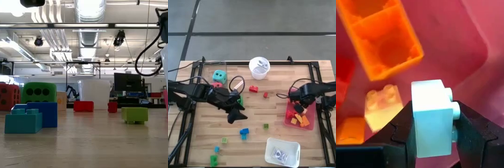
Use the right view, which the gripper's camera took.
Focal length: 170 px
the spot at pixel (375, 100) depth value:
0.15 meters
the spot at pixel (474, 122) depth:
0.07 meters
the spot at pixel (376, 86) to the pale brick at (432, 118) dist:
0.09 meters
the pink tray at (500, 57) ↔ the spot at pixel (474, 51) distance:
0.03 meters
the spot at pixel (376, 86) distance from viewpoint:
0.16 meters
